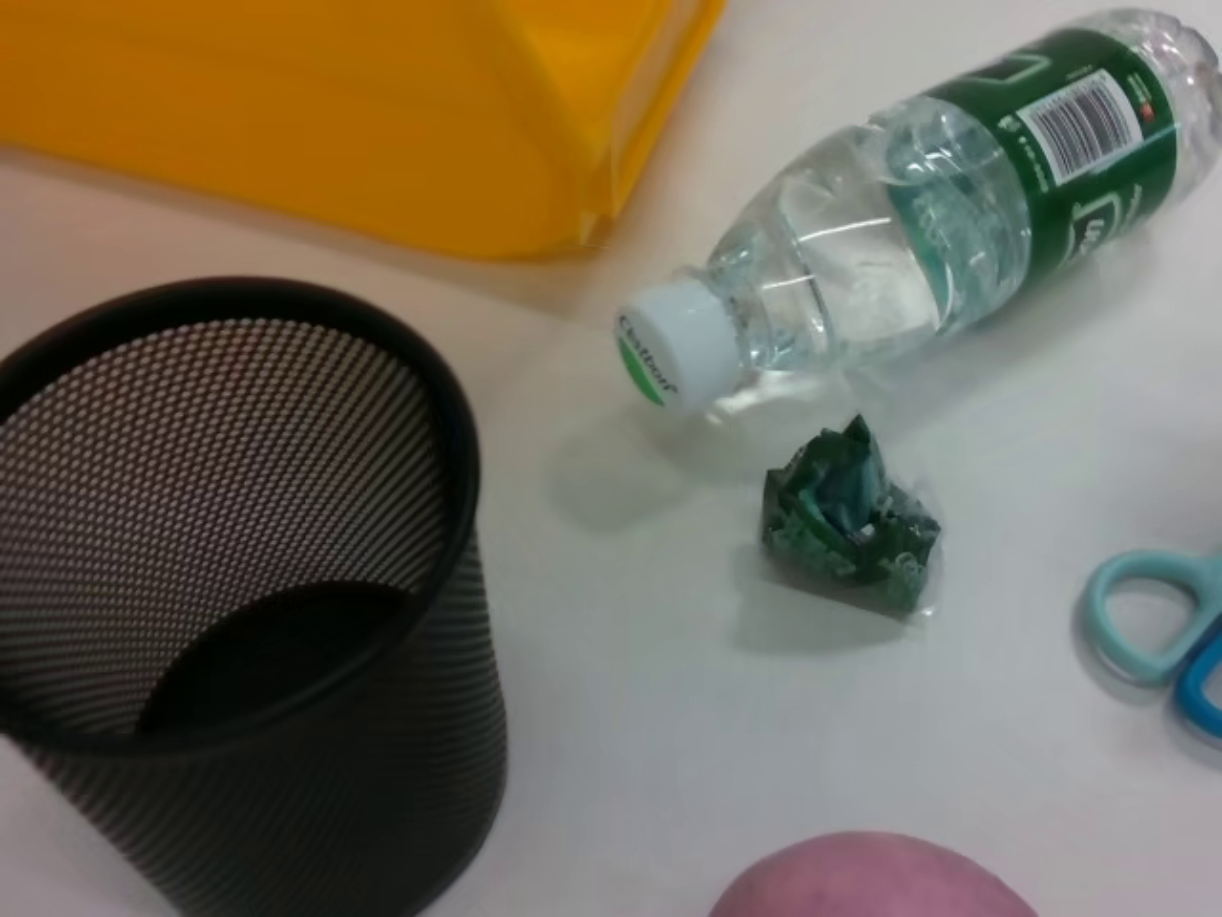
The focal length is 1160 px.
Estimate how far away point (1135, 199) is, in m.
0.304
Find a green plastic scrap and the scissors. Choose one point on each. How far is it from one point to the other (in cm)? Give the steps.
Green plastic scrap: pixel (837, 520), depth ≈ 25.9 cm
Scissors: pixel (1194, 654), depth ≈ 25.9 cm
Difference across the image ≈ 8.3 cm
Depth difference = 25.9 − 25.9 = 0.0 cm
Straight-line distance = √(difference across the image² + depth difference²) = √(8.3² + 0.0²) = 8.3 cm
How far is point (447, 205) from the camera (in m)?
0.323
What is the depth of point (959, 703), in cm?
25.9
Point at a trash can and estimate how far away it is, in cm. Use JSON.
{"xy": [249, 663], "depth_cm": 25.8}
